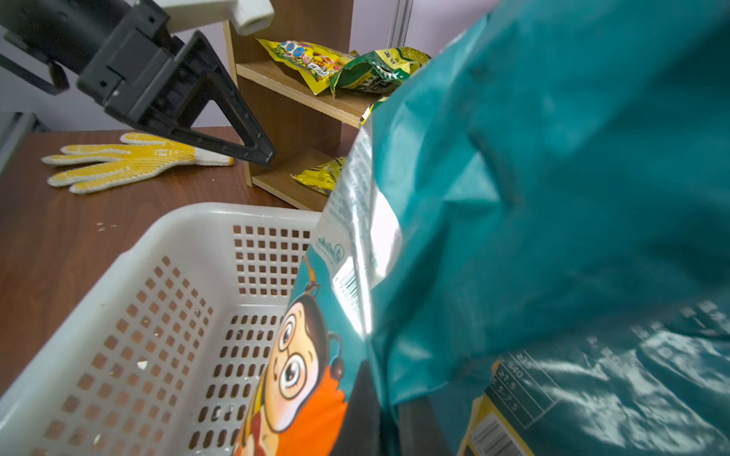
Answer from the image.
the yellow fertilizer bag located at <315, 60> L-R distance from jaws (cm; count left as positive): 7
TCP approach distance the yellow fertilizer bag located at <315, 60> (cm): 30
the white basket located at <140, 379> left or right of hand: left
